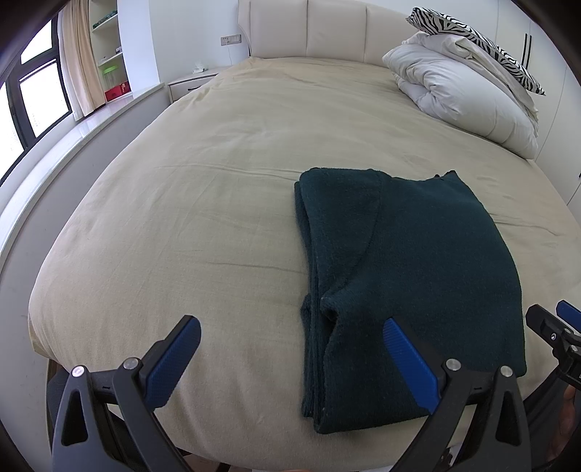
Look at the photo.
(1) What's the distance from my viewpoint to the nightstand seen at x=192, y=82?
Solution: around 1253 millimeters
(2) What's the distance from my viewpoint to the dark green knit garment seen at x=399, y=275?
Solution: around 176 millimeters
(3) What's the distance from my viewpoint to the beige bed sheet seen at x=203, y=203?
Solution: around 255 millimeters
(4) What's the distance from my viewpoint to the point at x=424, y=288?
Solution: around 168 millimeters
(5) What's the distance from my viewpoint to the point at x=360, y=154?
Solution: around 342 millimeters
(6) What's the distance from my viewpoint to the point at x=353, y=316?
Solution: around 151 millimeters
